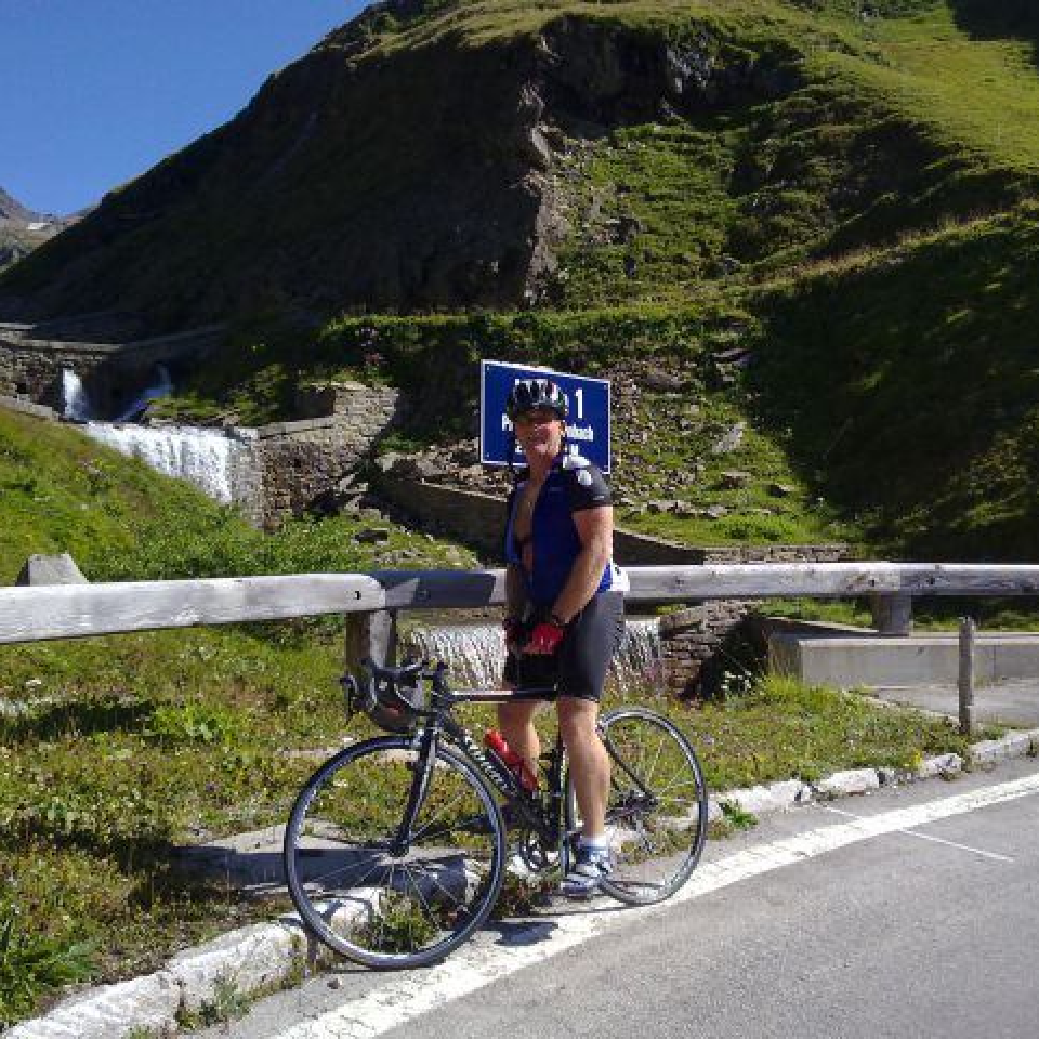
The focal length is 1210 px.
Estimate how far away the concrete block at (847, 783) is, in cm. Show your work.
Edges: (814, 788), (879, 778)
True span ≈ 37.2 cm
Apparent span = √((879 − 814)² + (788 − 778)²) = 66 px
Distance = focal length × true span / apparent span = 1210 × 37.2 / 66 = 682.0 cm
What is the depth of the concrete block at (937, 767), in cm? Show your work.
Edges: (917, 768), (963, 763)
True span ≈ 28.1 cm
Apparent span = √((963 − 917)² + (768 − 763)²) = 46 px
Distance = focal length × true span / apparent span = 1210 × 28.1 / 46 = 739.2 cm
